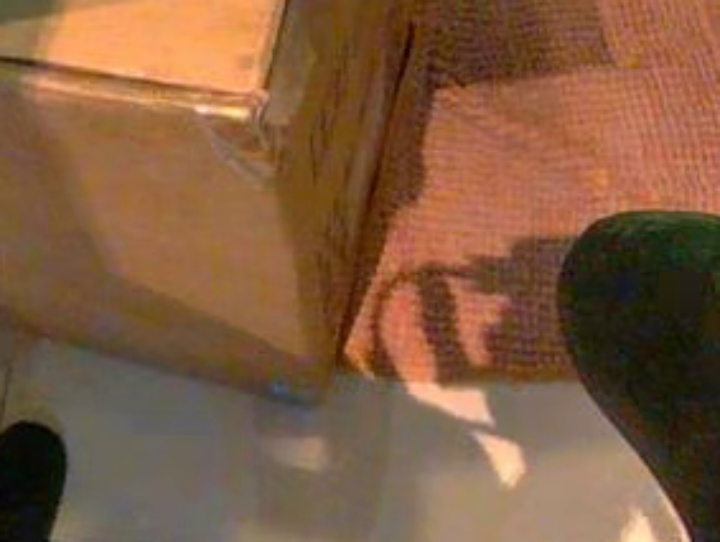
Input: What depth does the camera see point 515,143 at? Round it.
Output: 79 cm
Input: How much is the distance from point 75,416 to point 515,143? Round it.
Output: 39 cm
Input: So how far away from us is point 75,416 in this picture? Round it.
Output: 74 cm
Input: How far away does point 296,90 sit from the point where this was shot? Round it.
Output: 32 cm
Input: I want to know how far point 192,34 is from the camera. Round it.
Output: 30 cm
Input: Point 713,372 is how far from the camera? Round it.
Output: 9 cm
